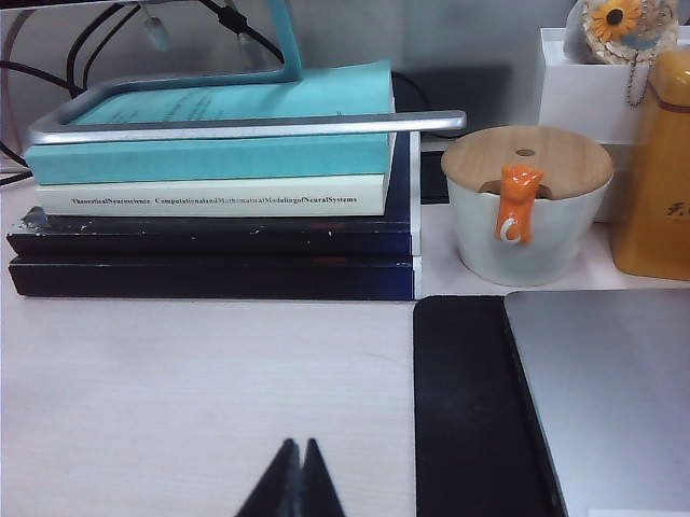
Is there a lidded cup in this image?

yes

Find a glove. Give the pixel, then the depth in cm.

glove not visible

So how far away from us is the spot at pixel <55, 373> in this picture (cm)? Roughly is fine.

30 centimetres

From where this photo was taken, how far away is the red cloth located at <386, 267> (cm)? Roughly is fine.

not found

